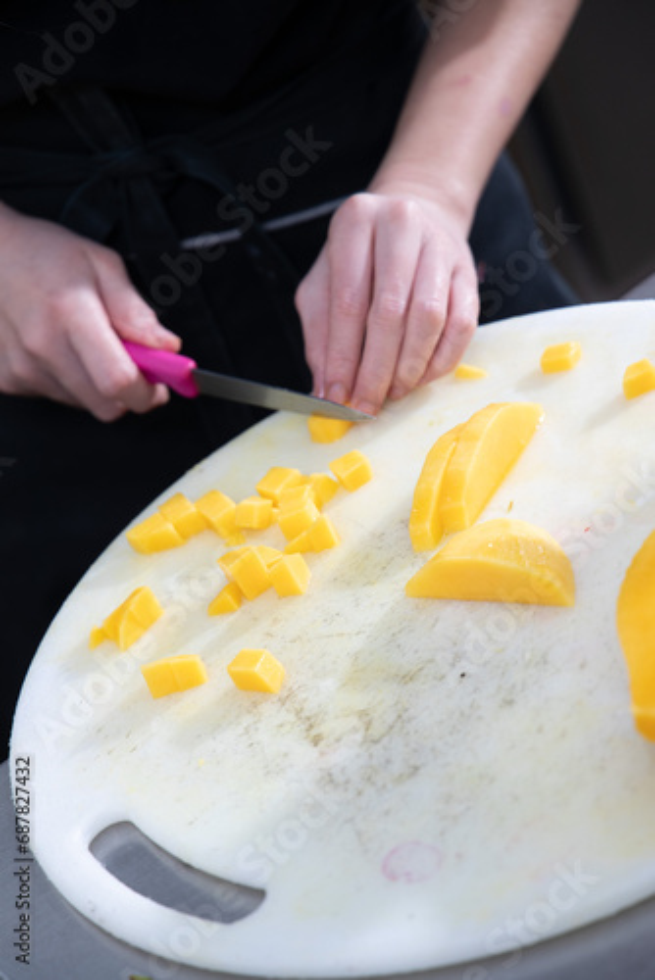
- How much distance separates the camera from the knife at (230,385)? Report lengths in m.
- ~1.125 m.
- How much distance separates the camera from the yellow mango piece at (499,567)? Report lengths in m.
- ~0.930 m.
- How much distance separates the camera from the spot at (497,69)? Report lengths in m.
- ~1.225 m.
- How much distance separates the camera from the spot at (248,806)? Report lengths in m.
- ~0.904 m.
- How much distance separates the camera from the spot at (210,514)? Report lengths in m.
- ~1.085 m.
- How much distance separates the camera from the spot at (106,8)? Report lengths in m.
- ~1.154 m.
